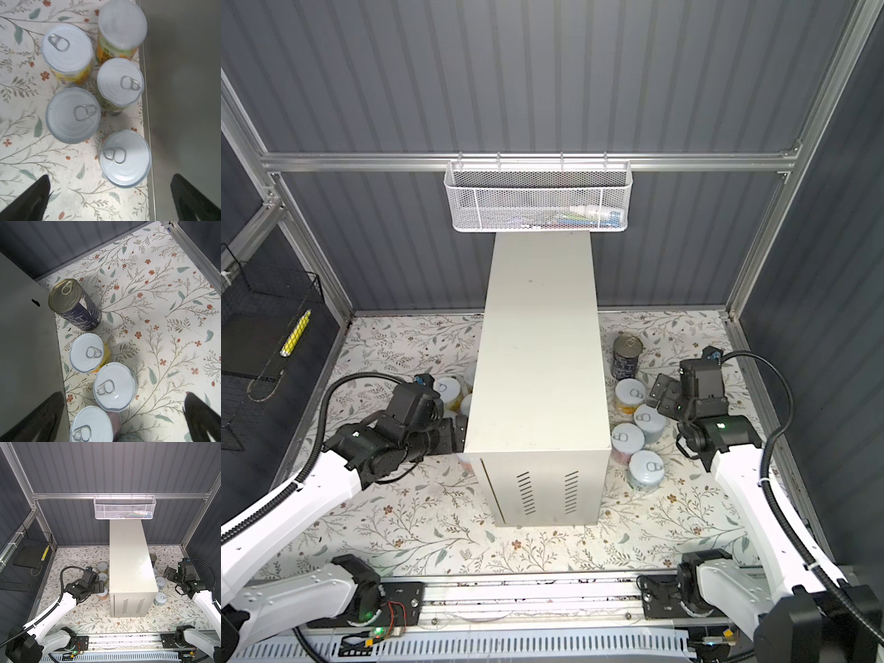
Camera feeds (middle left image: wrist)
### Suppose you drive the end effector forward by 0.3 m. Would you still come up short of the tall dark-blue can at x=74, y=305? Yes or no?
No.

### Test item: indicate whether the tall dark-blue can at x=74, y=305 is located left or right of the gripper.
Left.

